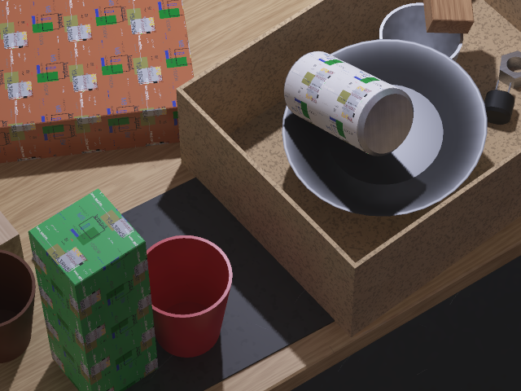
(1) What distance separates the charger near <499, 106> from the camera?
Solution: Approximately 1.92 m.
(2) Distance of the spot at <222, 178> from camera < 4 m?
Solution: Yes.
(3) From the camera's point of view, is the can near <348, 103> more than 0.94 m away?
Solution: Yes.
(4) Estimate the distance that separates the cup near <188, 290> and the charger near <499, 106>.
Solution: Approximately 0.37 m.
